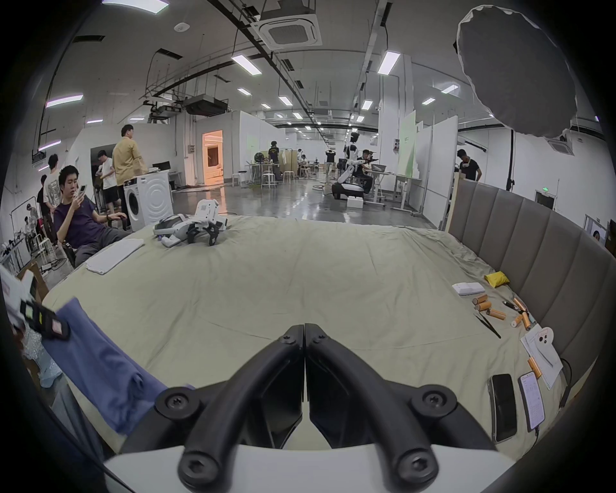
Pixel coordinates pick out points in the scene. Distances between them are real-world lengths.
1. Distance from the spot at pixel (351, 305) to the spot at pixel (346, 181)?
3.94 m
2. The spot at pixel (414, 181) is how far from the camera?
3.29 m
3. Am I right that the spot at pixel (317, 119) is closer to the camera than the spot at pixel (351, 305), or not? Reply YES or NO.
NO
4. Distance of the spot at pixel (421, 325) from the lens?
0.35 m
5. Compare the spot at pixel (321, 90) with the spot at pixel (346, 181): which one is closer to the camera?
the spot at pixel (346, 181)
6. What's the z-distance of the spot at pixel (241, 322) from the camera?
0.36 m
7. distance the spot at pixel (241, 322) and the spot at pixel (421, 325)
0.41 m
